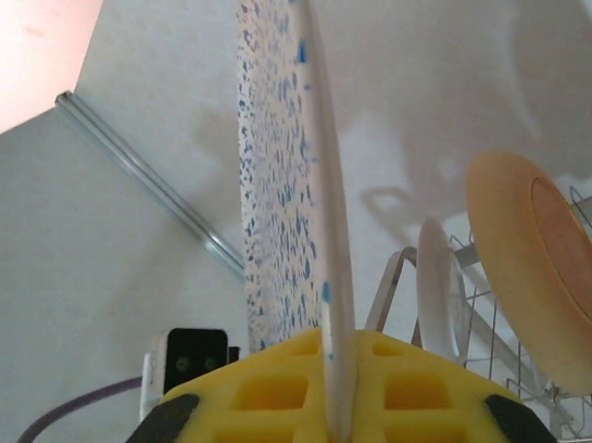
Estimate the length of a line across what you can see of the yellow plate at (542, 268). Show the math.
Physical size ≈ 17.8 cm
Edges: (498, 150), (590, 391)
Size in pixels = sqrt((590 - 498)^2 + (391 - 150)^2) = 258 px
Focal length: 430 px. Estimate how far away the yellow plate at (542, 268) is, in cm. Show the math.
Depth = focal length * physical size / size in pixels = 430 * 17.8 / 258 = 29.7 cm
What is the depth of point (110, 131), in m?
0.888
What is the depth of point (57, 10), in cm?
189.8
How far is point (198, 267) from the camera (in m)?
0.940
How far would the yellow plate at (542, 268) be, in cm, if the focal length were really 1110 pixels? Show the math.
Depth = focal length * physical size / size in pixels = 1110 * 17.8 / 258 = 76.6 cm
